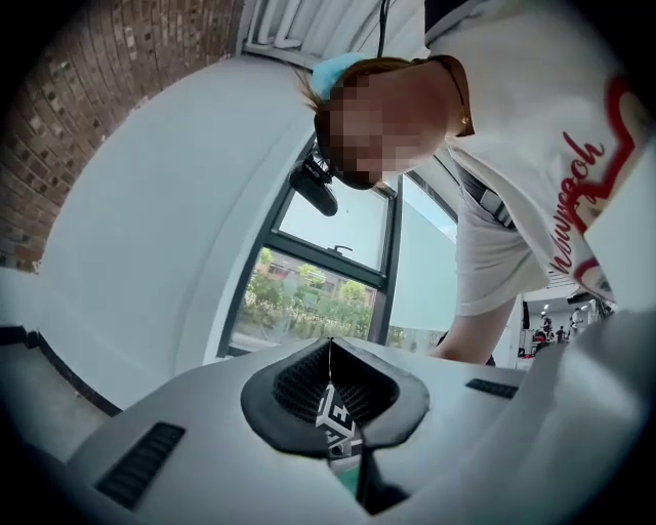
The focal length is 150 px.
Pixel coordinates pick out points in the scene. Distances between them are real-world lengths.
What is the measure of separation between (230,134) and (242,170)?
0.247 m

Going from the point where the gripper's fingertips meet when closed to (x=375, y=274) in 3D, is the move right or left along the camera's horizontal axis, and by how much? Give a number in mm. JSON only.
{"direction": "right", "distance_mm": 331}

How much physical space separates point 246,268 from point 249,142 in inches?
24.05

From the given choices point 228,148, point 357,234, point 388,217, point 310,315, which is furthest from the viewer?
point 388,217

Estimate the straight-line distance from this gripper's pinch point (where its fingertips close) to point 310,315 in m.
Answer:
0.860

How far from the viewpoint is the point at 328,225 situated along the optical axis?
1.019m

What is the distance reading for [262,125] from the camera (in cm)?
60.8

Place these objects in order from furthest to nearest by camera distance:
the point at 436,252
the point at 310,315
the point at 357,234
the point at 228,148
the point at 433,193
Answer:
the point at 433,193
the point at 436,252
the point at 357,234
the point at 310,315
the point at 228,148

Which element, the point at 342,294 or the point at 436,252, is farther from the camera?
the point at 436,252

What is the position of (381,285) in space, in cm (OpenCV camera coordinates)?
(39.4, 17.8, 108.4)

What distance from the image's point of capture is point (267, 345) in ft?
2.561

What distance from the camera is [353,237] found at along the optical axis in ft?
3.549

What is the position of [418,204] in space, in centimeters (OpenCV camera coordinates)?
(107.9, -67.3, 162.3)

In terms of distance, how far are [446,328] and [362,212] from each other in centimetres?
161.5

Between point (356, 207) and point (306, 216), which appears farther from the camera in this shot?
point (356, 207)

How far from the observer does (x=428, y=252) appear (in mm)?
1469

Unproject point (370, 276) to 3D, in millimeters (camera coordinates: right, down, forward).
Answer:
(297, 105, 1049)

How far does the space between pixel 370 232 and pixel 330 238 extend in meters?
0.356

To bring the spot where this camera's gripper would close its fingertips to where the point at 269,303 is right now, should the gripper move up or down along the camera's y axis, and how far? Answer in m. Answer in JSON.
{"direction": "down", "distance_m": 0.185}

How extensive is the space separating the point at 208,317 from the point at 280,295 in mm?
472

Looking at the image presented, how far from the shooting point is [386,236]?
1.195 m

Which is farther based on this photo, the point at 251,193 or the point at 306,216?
the point at 306,216

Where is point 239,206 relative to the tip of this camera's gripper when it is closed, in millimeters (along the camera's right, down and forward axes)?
(-332, -254, 397)

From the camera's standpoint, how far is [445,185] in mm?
1662

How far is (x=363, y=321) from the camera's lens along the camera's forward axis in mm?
1057

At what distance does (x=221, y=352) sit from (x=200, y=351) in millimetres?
279

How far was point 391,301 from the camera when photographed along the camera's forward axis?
1.032m
